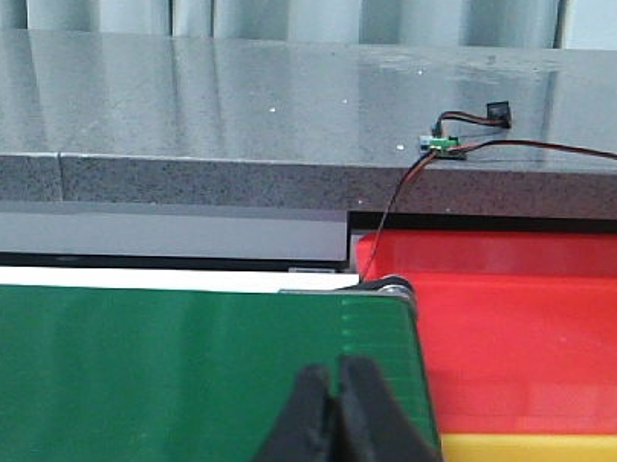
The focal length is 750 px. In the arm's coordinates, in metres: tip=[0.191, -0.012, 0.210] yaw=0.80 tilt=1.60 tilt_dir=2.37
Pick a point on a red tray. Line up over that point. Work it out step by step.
Red tray: pixel (553, 333)
Where the gripper would land: below the image
Offset right in the image ≈ 0.150 m
Offset up in the image ≈ 0.372 m
Image right, in the arm's axes = (cos(yaw), sin(yaw)) = (cos(0.80), sin(0.80)) = (0.697, 0.717)
Image up, in the arm's axes = (-sin(yaw), cos(yaw)) = (-0.717, 0.697)
Move = offset right * image right + offset up * image up = 0.150 * (0.697, 0.717) + 0.372 * (-0.717, 0.697) = (-0.162, 0.367) m
New position = tip + move = (0.191, -0.012) + (-0.162, 0.367) = (0.029, 0.355) m
Length of the move = sqrt((-0.162)^2 + 0.367^2) = 0.401 m
Already lined up (within 0.02 m)? 0.401 >= 0.02, so no
